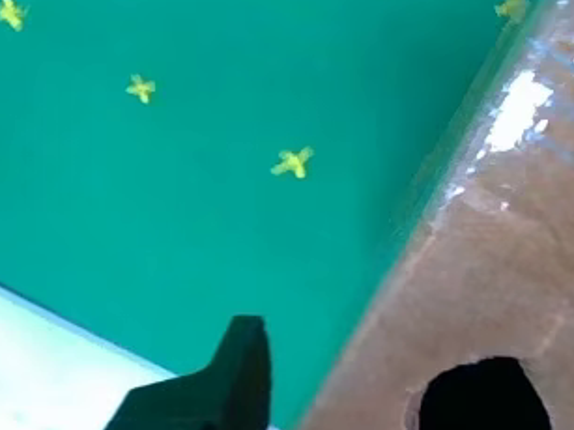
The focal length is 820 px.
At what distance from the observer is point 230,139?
368 mm

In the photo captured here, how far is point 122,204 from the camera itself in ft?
1.30

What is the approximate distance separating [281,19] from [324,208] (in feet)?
0.27

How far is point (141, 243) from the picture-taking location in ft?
1.32

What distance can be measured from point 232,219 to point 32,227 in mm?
102

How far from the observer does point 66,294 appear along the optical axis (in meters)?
0.43

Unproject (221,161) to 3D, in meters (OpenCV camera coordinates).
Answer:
(-0.027, -0.023, 0.374)

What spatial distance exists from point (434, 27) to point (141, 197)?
156mm

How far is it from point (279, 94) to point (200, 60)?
3.5 cm

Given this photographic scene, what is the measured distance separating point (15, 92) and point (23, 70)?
0.038 ft

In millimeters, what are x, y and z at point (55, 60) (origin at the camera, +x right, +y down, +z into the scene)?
(-97, -65, 380)

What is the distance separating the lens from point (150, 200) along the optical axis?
1.285 feet

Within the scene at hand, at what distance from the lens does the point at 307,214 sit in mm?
370

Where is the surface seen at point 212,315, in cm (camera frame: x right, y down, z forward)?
(-3.5, 4.9, 40.4)

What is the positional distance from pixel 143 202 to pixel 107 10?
0.276 feet

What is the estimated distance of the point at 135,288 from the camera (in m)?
0.41

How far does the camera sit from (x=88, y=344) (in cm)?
42.4

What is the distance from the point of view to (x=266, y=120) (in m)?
0.36
